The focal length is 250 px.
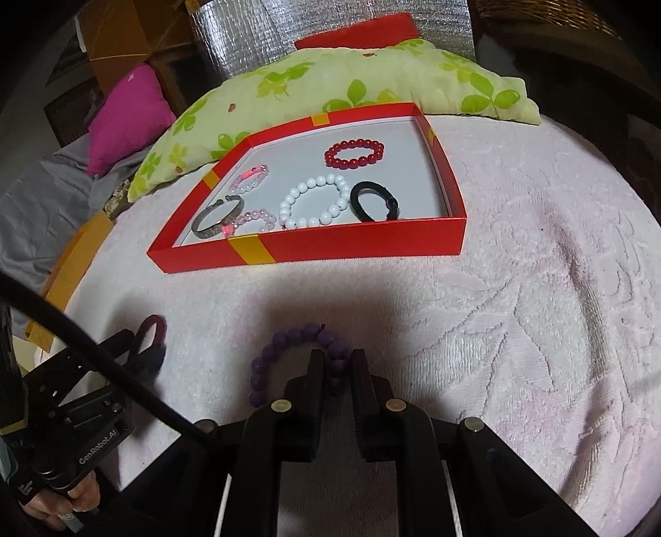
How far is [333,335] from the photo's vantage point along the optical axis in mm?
133

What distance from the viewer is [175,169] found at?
1.352 ft

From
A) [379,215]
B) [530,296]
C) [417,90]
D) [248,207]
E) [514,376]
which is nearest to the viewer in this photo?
[514,376]

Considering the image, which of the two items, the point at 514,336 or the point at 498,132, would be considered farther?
the point at 498,132

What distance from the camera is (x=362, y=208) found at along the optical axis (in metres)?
0.18

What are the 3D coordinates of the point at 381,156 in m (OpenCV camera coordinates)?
(0.046, -0.132, 0.224)

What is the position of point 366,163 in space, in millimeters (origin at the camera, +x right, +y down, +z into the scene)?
(30, -122, 222)

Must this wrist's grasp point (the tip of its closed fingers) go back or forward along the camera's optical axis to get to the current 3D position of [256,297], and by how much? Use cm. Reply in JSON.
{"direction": "forward", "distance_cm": 3.6}

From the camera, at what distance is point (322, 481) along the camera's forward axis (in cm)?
9.3

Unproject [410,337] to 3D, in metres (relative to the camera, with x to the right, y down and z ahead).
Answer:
(0.038, 0.024, 0.124)

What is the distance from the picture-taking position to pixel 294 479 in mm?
96

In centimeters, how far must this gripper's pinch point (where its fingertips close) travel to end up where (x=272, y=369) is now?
3.7

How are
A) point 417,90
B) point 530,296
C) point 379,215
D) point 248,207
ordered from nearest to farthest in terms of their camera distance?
1. point 530,296
2. point 379,215
3. point 248,207
4. point 417,90

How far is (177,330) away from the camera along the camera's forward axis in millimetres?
168

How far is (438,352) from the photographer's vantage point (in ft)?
0.38

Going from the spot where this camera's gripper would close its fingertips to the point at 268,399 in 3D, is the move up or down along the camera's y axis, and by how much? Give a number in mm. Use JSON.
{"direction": "down", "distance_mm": 21}

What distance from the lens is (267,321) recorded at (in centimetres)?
15.2

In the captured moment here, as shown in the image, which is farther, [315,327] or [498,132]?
[498,132]

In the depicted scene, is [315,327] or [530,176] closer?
[315,327]

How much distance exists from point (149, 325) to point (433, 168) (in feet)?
0.97

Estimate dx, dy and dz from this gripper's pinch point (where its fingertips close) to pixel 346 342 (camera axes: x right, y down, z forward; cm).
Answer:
(0.5, -0.9, 0.2)

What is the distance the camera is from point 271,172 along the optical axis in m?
0.27

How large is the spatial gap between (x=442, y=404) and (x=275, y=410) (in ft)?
0.24

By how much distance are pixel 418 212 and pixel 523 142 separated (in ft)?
0.81

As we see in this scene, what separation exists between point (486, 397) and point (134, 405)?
23.5cm

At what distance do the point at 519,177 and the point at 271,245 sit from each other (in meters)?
0.24

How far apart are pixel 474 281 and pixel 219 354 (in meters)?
0.16
